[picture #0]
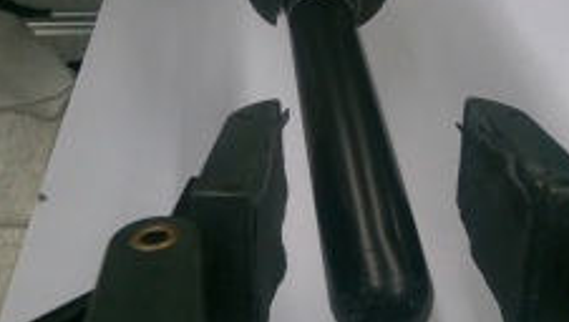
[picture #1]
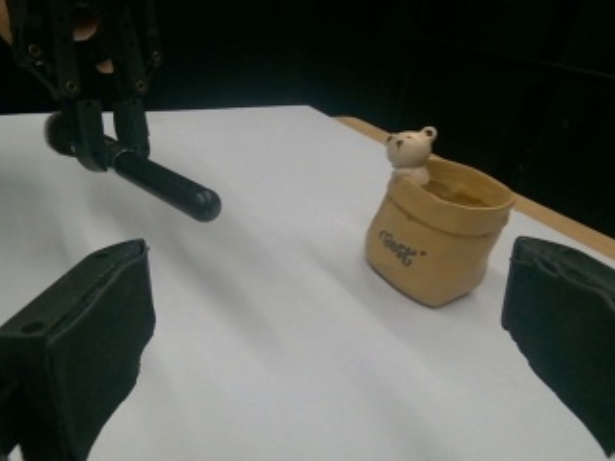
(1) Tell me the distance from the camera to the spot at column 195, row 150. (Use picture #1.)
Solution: 46.9 centimeters
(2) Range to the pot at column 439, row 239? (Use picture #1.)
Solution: 25.8 centimeters
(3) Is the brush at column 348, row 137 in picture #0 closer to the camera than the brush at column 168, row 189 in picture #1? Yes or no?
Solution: yes
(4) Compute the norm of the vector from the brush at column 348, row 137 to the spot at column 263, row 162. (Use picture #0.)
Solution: 2.1 centimeters
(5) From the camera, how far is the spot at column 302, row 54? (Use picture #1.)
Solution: 120.3 centimeters
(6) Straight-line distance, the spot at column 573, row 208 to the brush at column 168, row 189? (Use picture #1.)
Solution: 216.0 centimeters
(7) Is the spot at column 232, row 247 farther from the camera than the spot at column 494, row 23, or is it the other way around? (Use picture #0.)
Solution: the spot at column 494, row 23
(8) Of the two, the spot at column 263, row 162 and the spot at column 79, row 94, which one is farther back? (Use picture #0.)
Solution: the spot at column 79, row 94
